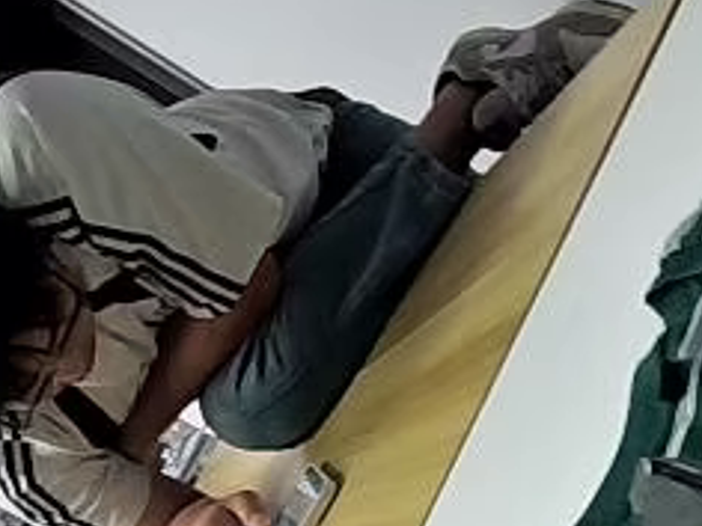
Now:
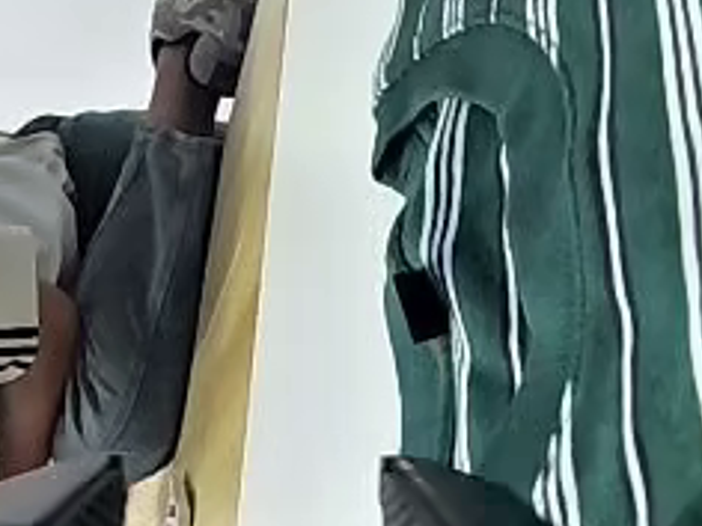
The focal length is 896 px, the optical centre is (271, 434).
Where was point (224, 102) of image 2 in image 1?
[486, 153]
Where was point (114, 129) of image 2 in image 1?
[380, 132]
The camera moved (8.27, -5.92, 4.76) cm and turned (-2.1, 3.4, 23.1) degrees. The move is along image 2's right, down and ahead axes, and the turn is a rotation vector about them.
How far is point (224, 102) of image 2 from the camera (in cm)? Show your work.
Same point in image 1: (486, 153)
Lens distortion: small
Without the rotation = (486, 153) rotated by (2.1, -3.4, -23.1) degrees = (300, 68)
Disparity in x = 300 - 224 = 76 px
Pixels from centre = 300 - 271 = 29 px
Depth = (focal length · move right - pixels from centre · move ahead) / disparity = (896 · 8.27 - 29 · 4.76) / 76 = (7409.92 - 138.04) / 76 = 7271.88 / 76 = 95.7 cm
